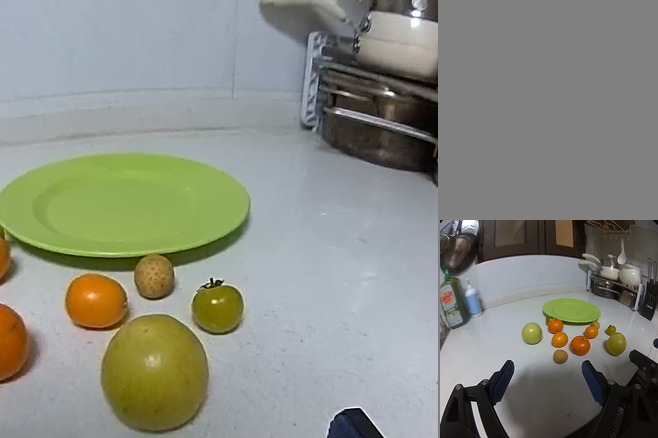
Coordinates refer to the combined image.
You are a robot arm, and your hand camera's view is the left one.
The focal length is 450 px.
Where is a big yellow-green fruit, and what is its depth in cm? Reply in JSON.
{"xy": [154, 382], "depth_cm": 17.7}
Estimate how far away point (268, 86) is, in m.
0.66
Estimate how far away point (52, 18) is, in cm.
51.5
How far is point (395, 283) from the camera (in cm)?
30.7
